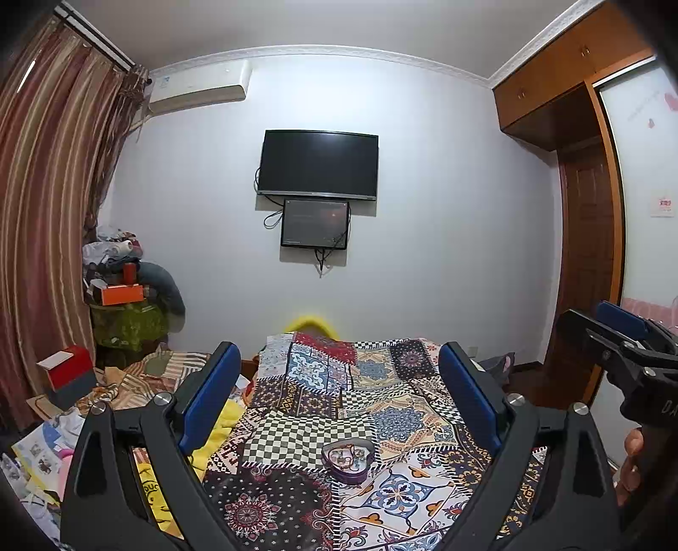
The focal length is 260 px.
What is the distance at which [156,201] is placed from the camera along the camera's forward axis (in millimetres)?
1478

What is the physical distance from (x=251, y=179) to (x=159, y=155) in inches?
32.16

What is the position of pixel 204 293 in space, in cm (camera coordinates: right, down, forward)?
(-89.6, 13.5, 156.6)

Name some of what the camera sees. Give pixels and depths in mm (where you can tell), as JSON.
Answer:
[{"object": "red box", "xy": [70, 371]}, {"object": "purple heart-shaped box", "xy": [348, 460], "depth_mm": 378}, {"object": "yellow cloth", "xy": [220, 423]}, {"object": "TV", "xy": [318, 165], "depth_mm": 1480}, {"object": "orange box", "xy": [122, 293], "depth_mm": 1070}, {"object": "patchwork bedspread", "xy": [393, 423], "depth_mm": 507}]

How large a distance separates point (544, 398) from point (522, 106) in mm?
2190

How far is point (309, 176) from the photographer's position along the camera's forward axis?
148.1cm

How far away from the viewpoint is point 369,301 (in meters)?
1.65

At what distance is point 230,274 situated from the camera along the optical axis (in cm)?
157.0

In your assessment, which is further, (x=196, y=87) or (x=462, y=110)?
(x=462, y=110)

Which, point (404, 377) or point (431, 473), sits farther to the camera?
point (404, 377)

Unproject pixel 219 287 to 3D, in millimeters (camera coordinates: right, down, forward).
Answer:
(-784, 91, 1571)

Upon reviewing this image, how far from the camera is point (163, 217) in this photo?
149.4 centimetres

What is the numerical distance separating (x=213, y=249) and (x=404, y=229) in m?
1.24

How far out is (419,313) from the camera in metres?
1.68

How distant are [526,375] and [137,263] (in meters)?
3.05

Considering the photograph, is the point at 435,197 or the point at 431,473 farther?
the point at 435,197

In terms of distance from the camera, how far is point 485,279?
1.69 m

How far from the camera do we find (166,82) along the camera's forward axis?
1261 mm
